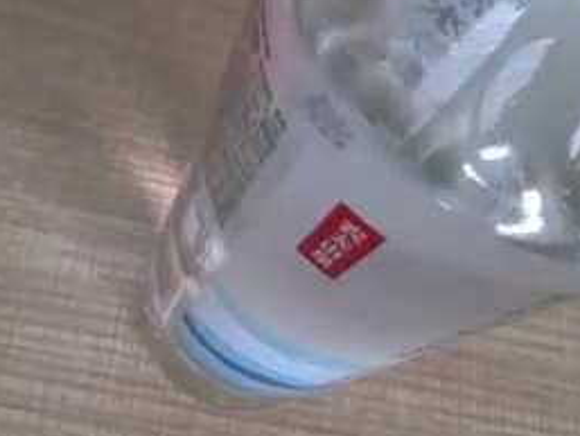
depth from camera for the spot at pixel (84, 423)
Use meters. About 0.20 m.
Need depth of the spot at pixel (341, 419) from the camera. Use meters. About 0.22 m.
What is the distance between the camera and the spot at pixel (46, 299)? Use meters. About 0.21 m.
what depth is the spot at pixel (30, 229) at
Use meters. About 0.21 m.
